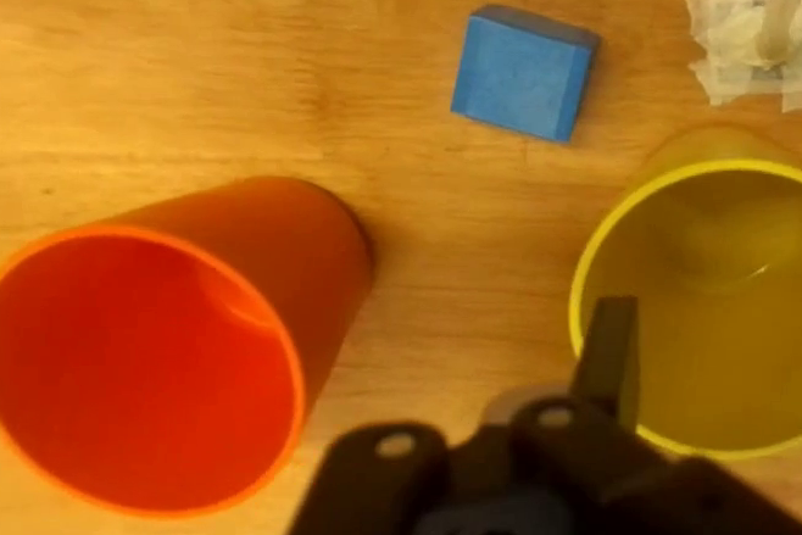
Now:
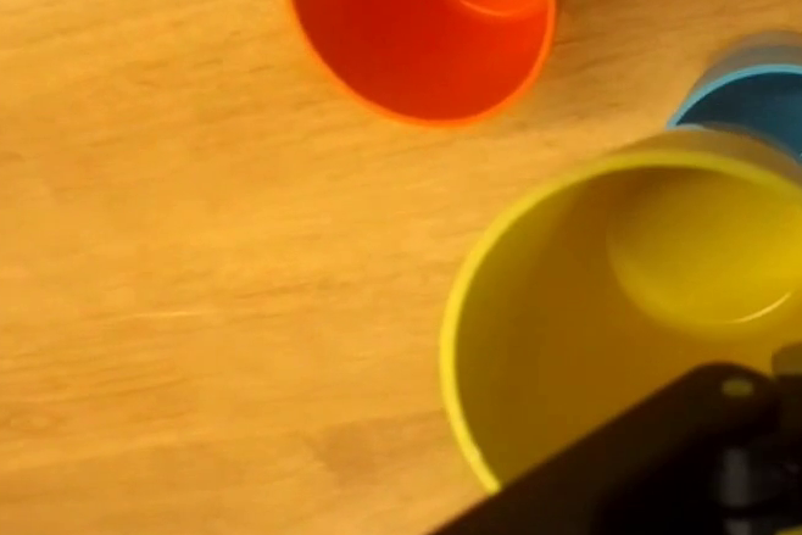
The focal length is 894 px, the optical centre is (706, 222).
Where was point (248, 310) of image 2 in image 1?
out of view
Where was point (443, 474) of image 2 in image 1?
out of view
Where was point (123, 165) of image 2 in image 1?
out of view
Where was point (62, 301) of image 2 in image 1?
out of view
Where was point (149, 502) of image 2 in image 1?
out of view
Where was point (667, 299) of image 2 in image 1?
out of view
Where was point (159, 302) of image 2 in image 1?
out of view
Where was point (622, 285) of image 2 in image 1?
out of view
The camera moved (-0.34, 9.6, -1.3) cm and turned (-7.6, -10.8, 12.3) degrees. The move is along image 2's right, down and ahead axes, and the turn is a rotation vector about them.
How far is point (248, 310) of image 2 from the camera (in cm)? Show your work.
In image 1: out of view, so can't triangulate
Estimated depth ≈ 40.9 cm
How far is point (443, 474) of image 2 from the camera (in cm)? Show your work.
In image 1: out of view, so can't triangulate
Estimated depth ≈ 44.7 cm
